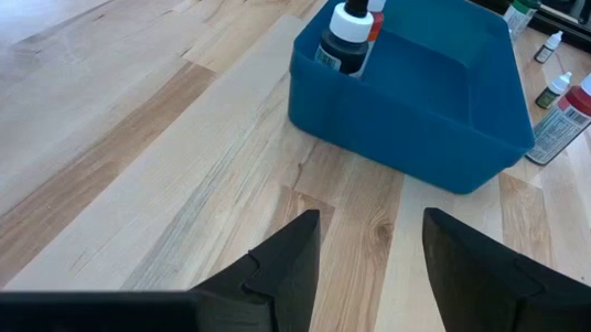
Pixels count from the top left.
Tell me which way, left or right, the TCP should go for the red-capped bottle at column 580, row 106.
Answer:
Right.
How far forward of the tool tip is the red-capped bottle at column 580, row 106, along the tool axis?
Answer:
About 21.7 centimeters, forward only.
